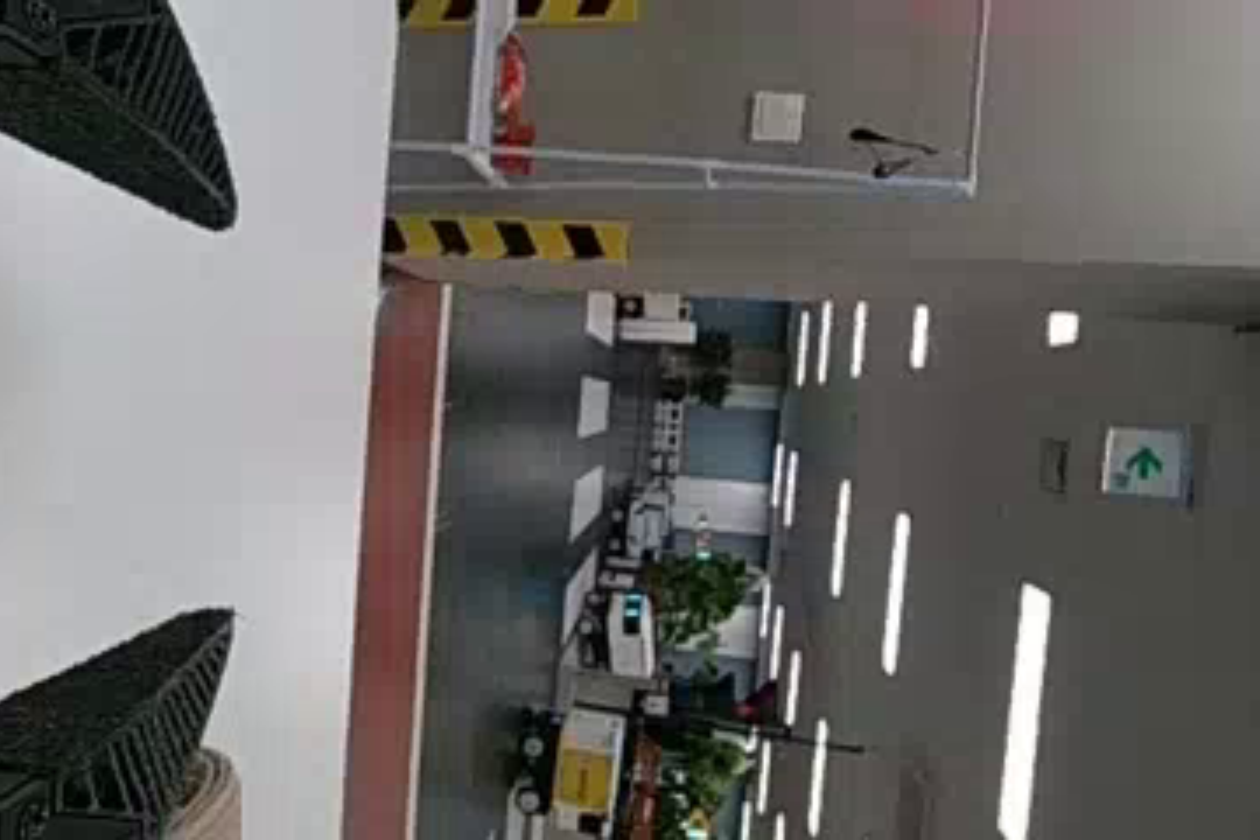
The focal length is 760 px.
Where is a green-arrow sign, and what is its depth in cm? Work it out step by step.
Location: (1149, 463)
Endpoints: (1146, 428), (1146, 495)
Span in pixels = 495 - 428 = 67 px
Real span ≈ 22.7 cm
Depth = focal length * real span / span in pixels = 760 * 22.7 / 67 = 257.5 cm
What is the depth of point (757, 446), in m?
13.468
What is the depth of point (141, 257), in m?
0.304
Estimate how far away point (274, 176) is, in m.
0.386
